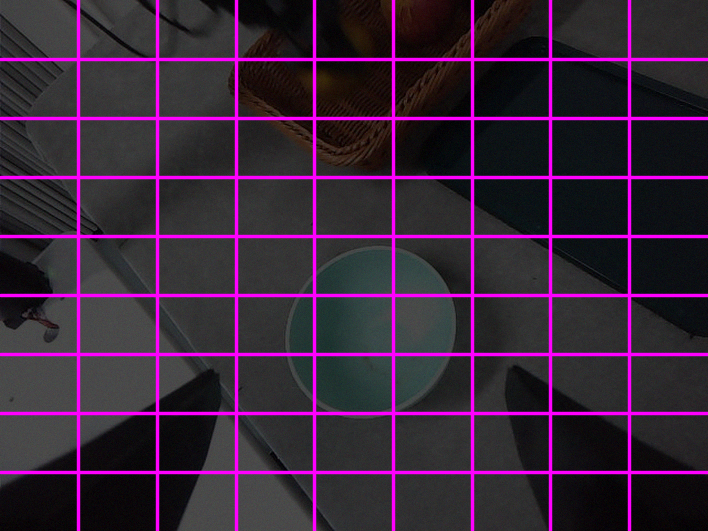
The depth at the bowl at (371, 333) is 39.1cm.
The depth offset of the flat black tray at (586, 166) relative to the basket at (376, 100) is -9.1cm.
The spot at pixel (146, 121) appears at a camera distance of 59.5cm.
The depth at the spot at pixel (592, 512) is 8.5cm.
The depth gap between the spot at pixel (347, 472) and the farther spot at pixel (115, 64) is 30.8cm.
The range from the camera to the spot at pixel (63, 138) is 63.3cm.
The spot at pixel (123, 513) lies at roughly 8.2cm from the camera.
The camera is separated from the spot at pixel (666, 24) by 42.3cm.
